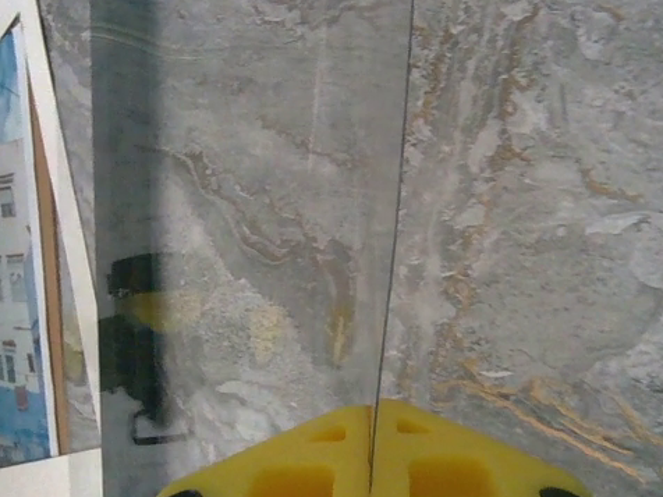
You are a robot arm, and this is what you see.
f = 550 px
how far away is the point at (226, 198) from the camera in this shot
That's 9.9 inches.

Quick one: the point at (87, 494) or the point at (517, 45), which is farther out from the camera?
Farther: the point at (87, 494)

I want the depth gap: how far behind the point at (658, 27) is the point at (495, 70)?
That's about 1.2 inches.

